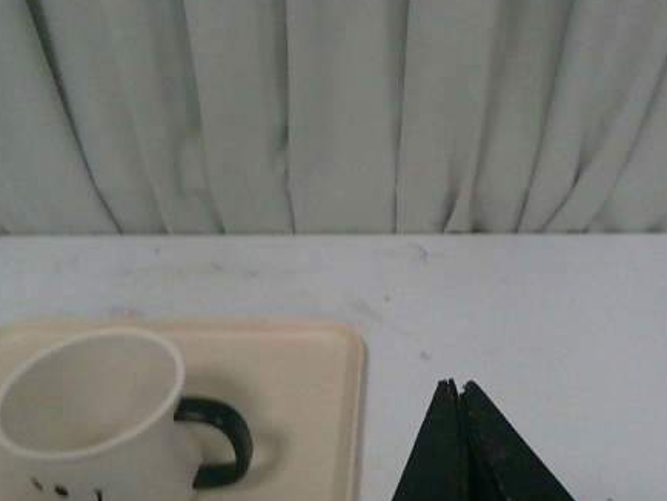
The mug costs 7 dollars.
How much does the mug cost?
The mug costs 7 dollars.
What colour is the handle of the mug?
The mug's handle is black.
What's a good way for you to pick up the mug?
Grip it gently by the handle, keeping it upright.
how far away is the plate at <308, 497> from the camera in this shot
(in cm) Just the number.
36.5
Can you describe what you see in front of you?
I see a mug sitting on a tray on the left side of a pale surface. Behind it hangs a curtain with vertical folds, and the dark tips of my gripper show at the bottom of the view.
